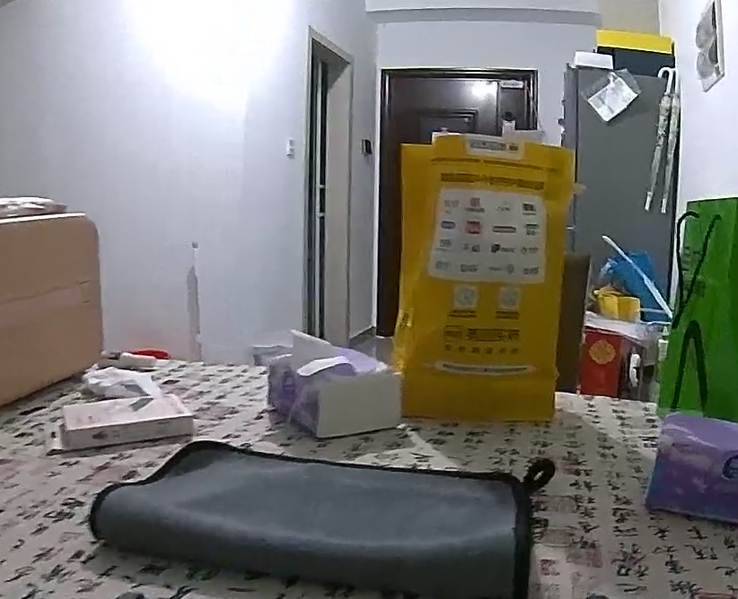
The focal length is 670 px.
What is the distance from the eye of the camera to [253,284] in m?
3.302

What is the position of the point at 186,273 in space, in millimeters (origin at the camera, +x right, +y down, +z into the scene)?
(-884, -149, 3182)

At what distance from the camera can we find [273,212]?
3466mm

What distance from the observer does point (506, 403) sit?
715mm

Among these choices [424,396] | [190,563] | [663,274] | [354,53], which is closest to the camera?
[190,563]

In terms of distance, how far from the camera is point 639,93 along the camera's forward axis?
2.982m

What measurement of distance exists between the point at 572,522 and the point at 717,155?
217.1cm

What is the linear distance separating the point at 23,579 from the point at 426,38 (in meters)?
5.028

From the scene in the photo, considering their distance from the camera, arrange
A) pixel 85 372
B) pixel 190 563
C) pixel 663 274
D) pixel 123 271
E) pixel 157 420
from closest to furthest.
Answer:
1. pixel 190 563
2. pixel 157 420
3. pixel 85 372
4. pixel 663 274
5. pixel 123 271

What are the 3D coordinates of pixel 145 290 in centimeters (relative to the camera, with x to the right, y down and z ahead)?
(-111.2, -7.2, 323.2)

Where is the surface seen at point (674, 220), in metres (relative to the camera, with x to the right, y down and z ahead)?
(1.462, -0.440, 2.994)

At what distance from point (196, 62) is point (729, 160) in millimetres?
2393

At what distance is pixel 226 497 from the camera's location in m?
0.464

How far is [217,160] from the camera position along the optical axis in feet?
10.168

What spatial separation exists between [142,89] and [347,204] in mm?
1826

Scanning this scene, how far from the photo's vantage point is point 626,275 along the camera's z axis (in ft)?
9.058

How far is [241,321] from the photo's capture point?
3.175 m

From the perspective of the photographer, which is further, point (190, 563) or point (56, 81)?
point (56, 81)

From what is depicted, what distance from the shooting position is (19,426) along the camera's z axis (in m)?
0.676

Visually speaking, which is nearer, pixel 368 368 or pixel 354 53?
pixel 368 368

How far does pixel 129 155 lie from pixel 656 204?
258.5 centimetres

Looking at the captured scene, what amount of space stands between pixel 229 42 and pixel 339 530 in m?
3.053
